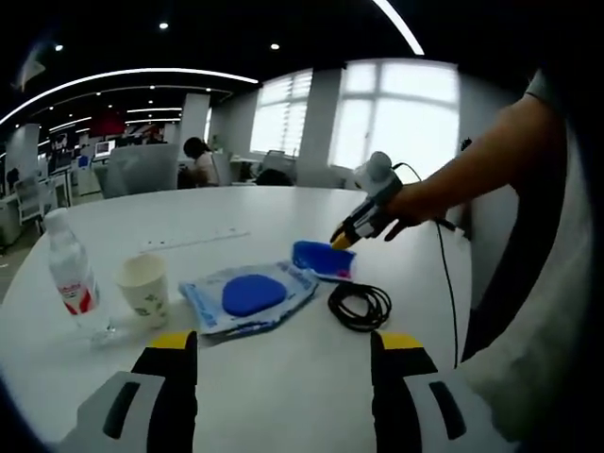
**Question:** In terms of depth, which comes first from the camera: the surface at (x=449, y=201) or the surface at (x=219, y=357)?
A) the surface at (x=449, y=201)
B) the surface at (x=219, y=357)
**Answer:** B

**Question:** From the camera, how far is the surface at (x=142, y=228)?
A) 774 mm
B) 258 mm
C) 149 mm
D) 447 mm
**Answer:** D

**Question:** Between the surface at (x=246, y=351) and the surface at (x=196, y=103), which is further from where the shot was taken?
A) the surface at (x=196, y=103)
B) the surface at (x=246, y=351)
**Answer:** A

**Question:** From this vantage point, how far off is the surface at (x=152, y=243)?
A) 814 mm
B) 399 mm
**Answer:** B

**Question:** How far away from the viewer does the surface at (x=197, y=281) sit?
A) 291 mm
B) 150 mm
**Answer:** A

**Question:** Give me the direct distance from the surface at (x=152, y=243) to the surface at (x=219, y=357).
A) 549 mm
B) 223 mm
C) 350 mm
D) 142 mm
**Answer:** C

